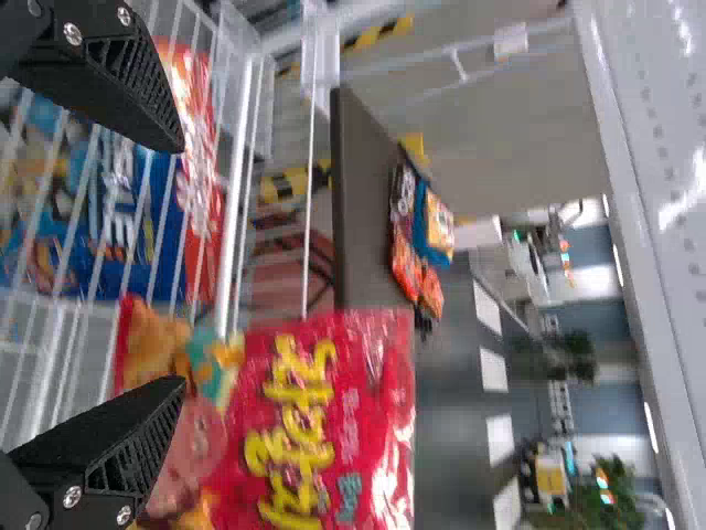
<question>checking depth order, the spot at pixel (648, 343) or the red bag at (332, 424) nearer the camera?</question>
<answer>The spot at pixel (648, 343)</answer>
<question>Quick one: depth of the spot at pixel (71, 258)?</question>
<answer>15.0 in</answer>
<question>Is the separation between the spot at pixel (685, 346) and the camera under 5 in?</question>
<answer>No</answer>
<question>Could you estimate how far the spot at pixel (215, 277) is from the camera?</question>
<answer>16.3 in</answer>
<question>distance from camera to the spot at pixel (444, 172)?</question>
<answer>70.6 in</answer>
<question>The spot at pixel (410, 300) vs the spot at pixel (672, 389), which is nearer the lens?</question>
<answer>The spot at pixel (672, 389)</answer>
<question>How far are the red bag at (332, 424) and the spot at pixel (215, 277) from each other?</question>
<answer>8.0 in</answer>
